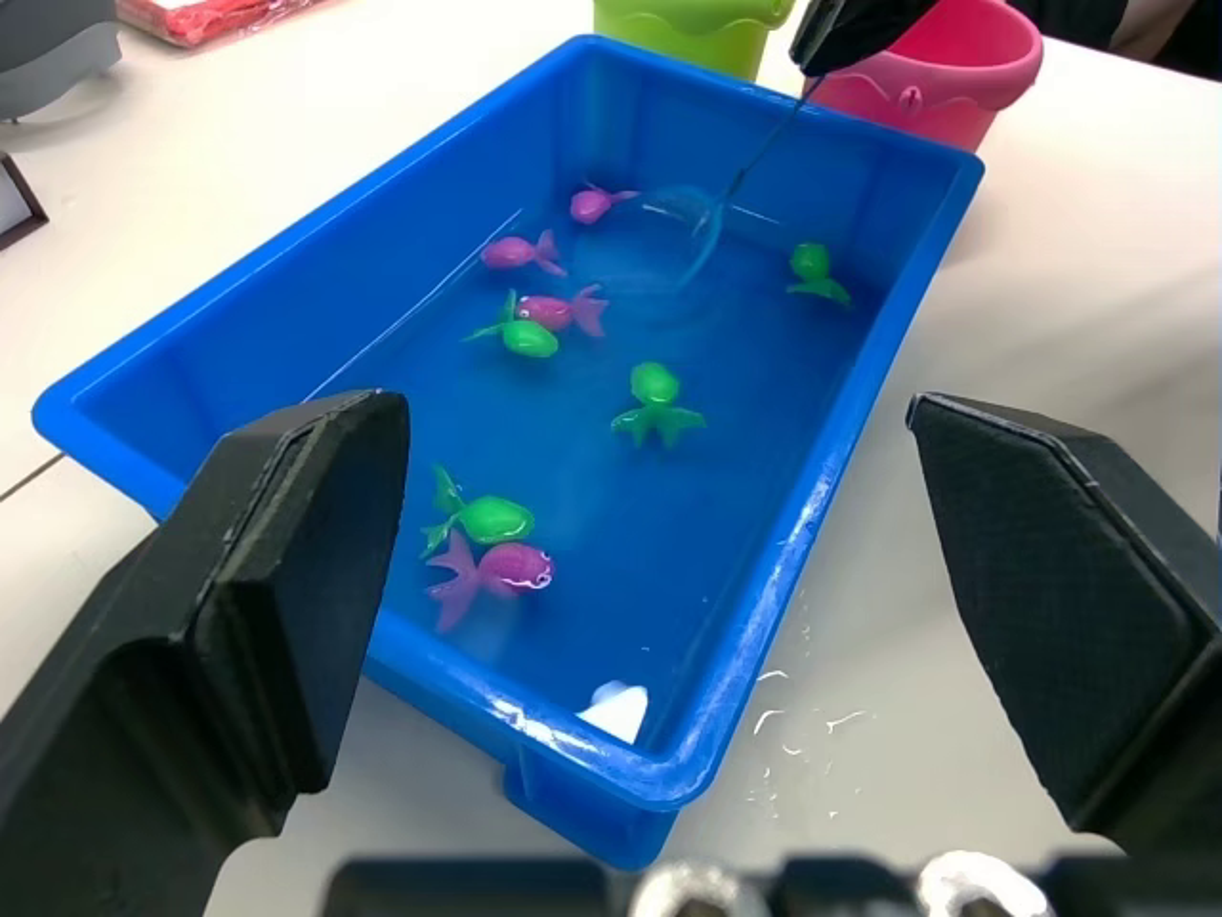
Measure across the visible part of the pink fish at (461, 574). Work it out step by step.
True size ≈ 3.3 cm
Opposite edges: (426, 591), (525, 546)
Size in the image = √((525 − 426)² + (591 − 546)²) = 109 px
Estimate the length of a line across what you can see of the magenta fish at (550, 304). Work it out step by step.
True size ≈ 3.6 cm
Opposite edges: (518, 301), (600, 311)
Size in the image = √((600 − 518)² + (311 − 301)²) = 83 px
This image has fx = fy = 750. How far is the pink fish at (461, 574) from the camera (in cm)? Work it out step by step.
Distance = focal length × true size ÷ size in the image = 750 × 3.3 ÷ 109 = 22.7 cm
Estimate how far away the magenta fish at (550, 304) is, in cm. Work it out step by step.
Distance = focal length × true size ÷ size in the image = 750 × 3.6 ÷ 83 = 32.5 cm
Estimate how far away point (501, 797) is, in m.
0.204
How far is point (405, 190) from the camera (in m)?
0.267
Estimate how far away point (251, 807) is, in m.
0.065
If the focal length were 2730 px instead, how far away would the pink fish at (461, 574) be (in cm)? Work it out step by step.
Distance = focal length × true size ÷ size in the image = 2730 × 3.3 ÷ 109 = 82.7 cm
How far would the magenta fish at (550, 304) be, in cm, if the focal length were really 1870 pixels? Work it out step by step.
Distance = focal length × true size ÷ size in the image = 1870 × 3.6 ÷ 83 = 81.1 cm
